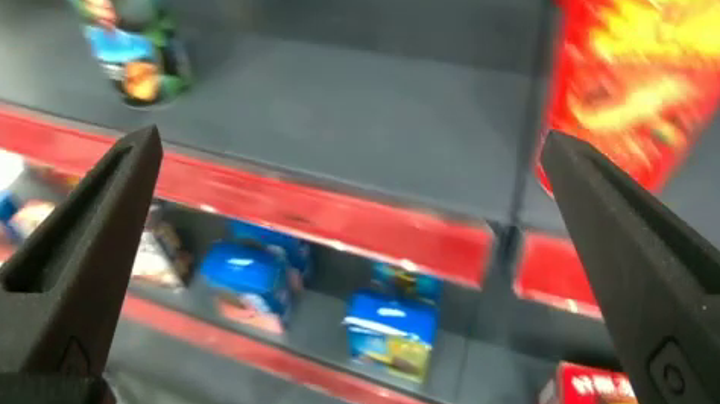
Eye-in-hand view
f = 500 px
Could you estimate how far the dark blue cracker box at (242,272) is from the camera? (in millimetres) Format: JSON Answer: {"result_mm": 618}
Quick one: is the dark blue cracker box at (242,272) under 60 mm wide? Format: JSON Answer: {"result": false}
